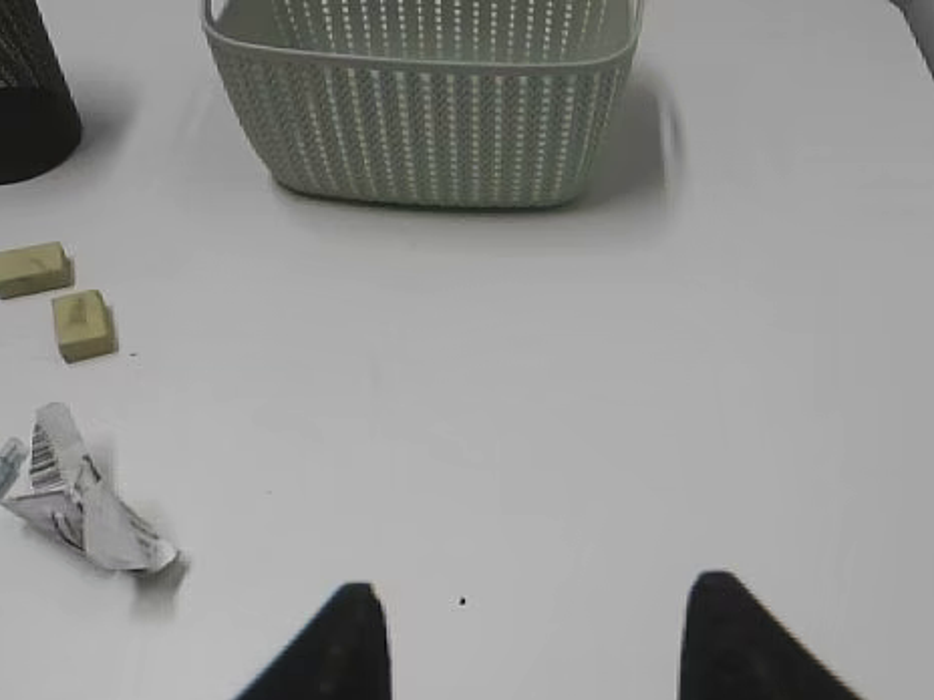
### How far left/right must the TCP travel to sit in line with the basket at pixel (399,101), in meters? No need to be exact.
left by 0.06 m

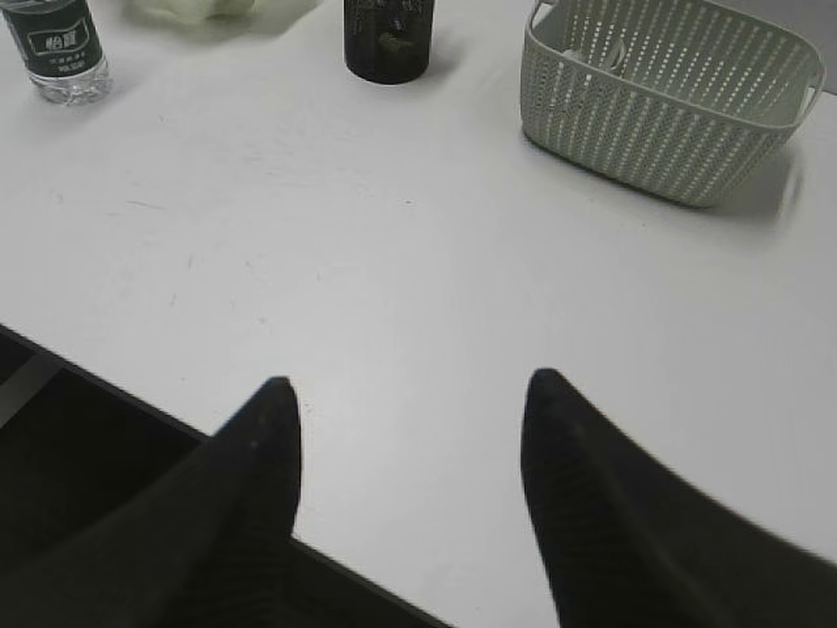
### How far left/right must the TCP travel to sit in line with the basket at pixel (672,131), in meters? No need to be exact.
right by 0.18 m

